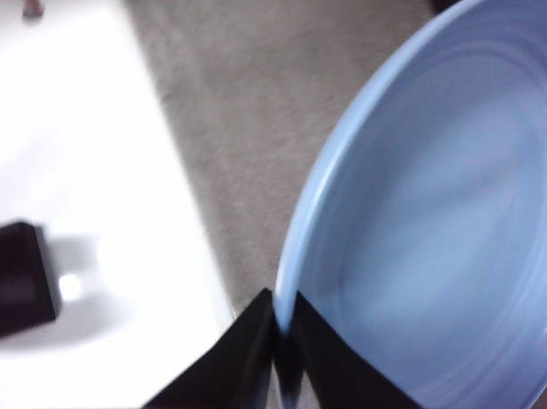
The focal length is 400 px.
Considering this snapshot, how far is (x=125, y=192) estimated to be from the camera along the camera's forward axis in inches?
13.07

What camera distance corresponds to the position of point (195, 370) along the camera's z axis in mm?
78

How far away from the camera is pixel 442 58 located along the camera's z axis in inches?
5.14

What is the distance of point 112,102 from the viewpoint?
35.1 centimetres

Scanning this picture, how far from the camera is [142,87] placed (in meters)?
0.36

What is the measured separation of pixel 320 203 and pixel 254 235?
0.764 feet

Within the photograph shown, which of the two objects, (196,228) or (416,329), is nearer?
(416,329)

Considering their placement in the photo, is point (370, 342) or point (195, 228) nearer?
point (370, 342)

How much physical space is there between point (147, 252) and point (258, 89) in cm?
17.1

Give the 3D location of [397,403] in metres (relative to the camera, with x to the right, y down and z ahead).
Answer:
(0.021, 0.033, 0.067)

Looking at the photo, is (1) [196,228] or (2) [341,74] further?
(2) [341,74]

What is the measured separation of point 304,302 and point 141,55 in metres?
0.33

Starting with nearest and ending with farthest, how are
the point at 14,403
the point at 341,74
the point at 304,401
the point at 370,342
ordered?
the point at 304,401 < the point at 370,342 < the point at 14,403 < the point at 341,74

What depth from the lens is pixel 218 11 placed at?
381 mm

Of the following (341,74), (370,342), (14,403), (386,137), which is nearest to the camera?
(386,137)

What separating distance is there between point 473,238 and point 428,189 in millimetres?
35

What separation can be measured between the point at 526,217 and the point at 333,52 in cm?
25.0

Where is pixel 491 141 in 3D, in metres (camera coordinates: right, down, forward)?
(0.086, -0.025, 0.158)

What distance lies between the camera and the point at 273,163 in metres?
0.34

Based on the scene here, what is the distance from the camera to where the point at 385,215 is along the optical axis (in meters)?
0.15

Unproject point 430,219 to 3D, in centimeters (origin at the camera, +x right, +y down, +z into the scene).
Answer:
(6.3, 0.6, 15.9)

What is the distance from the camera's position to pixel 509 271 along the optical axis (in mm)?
181

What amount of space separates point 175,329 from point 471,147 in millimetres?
244
